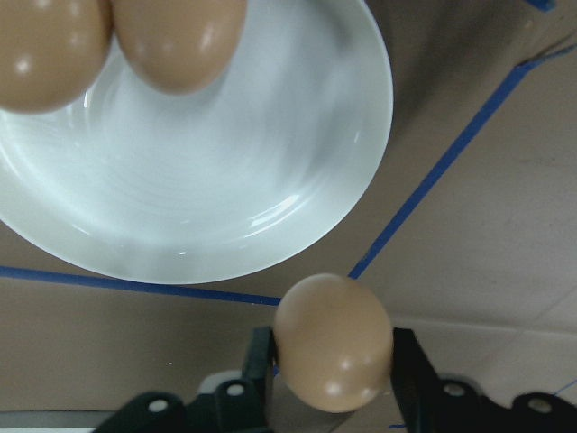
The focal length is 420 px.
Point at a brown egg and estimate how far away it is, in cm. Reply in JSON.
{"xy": [178, 44], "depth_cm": 13.9}
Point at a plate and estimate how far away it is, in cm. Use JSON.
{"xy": [139, 184], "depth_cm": 21.6}
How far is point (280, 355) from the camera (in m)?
0.138
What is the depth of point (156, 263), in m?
0.253
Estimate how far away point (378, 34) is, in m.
0.172
